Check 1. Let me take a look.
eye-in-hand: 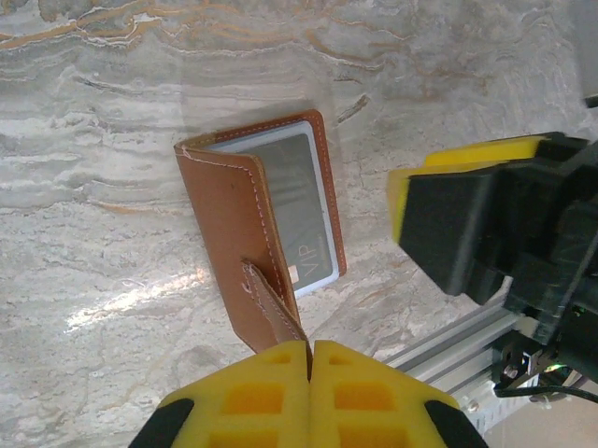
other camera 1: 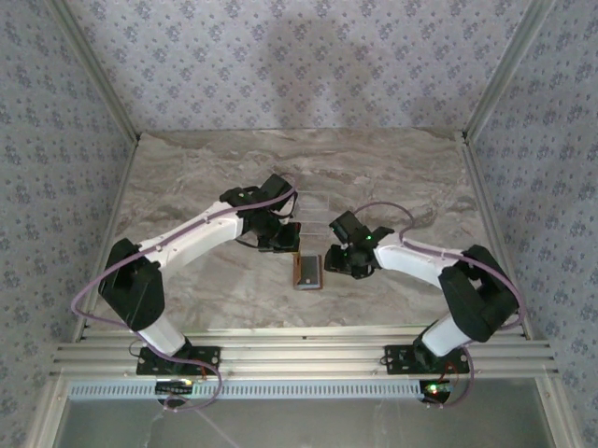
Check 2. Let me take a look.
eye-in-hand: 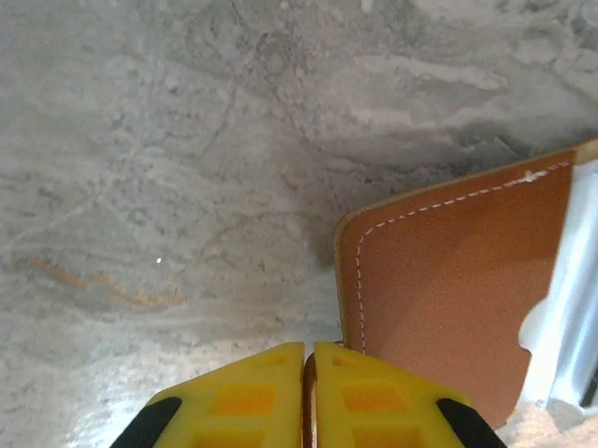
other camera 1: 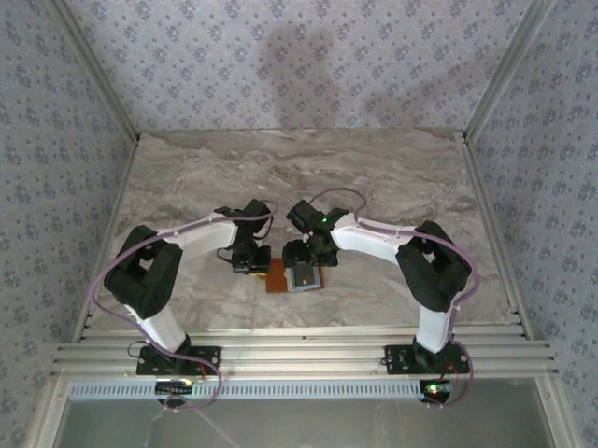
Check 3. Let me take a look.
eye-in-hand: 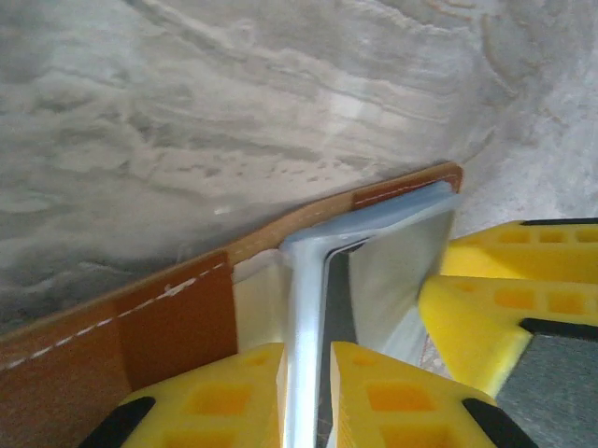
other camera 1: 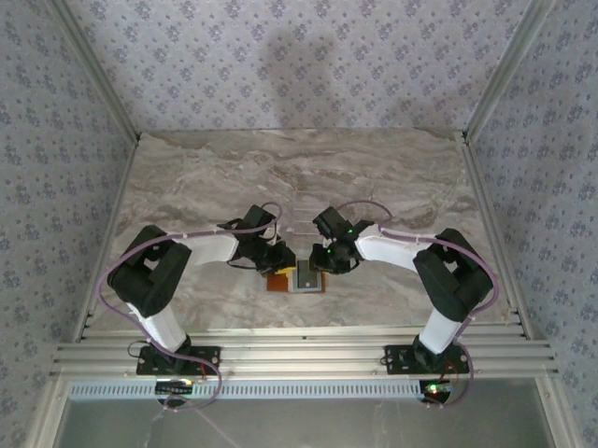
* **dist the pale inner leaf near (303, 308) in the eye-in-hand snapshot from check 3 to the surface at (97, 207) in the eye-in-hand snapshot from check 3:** 5 cm
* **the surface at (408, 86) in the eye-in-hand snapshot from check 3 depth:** 10 cm
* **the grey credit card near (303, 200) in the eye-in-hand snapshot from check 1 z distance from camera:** 21 cm
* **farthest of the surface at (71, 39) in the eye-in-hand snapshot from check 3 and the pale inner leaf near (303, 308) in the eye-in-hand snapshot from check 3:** the pale inner leaf near (303, 308) in the eye-in-hand snapshot from check 3
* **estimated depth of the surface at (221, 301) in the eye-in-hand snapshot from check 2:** 9 cm
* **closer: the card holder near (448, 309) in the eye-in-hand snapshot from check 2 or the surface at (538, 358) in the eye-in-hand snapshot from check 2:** the card holder near (448, 309) in the eye-in-hand snapshot from check 2
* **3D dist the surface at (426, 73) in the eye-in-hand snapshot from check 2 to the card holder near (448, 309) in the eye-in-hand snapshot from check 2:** 6 cm
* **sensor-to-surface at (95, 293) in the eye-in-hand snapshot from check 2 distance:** 8 cm
